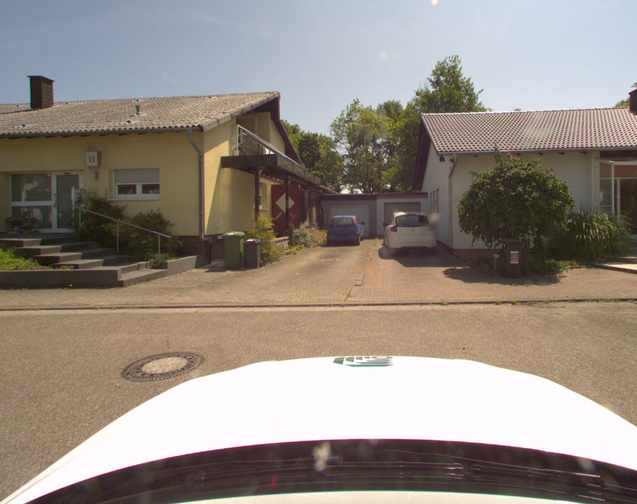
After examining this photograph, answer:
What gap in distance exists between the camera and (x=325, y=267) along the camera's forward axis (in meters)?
10.8

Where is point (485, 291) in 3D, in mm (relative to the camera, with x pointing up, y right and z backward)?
(-790, 3375, -7035)

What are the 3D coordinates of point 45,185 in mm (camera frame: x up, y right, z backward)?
(2264, -9078, -13184)

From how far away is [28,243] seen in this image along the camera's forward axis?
9867 mm

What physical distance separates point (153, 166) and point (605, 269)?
43.9 ft

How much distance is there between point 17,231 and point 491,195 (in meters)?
14.8

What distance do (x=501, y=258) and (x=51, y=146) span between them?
558 inches

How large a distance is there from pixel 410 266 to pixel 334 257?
335 centimetres

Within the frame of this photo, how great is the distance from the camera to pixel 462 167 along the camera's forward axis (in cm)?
1217

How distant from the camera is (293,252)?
14.6 meters

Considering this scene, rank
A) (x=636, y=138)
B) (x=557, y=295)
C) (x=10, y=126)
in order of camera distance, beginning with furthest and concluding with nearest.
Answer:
1. (x=10, y=126)
2. (x=636, y=138)
3. (x=557, y=295)

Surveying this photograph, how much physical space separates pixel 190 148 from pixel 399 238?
7.37 meters

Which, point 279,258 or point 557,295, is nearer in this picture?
point 557,295

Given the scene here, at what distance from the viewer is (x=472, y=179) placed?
9.76 m

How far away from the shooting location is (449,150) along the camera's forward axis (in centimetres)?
1157

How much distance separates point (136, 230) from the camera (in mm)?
11490

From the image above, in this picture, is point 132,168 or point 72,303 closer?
point 72,303

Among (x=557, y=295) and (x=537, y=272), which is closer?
(x=557, y=295)

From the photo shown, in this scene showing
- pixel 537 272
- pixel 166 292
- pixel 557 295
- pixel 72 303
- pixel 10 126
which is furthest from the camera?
pixel 10 126

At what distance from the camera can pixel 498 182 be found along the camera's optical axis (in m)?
8.76

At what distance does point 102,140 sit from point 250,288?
782 cm

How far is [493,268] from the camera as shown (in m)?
9.20

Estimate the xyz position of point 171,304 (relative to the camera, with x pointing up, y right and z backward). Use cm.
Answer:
(-89, -253, -684)
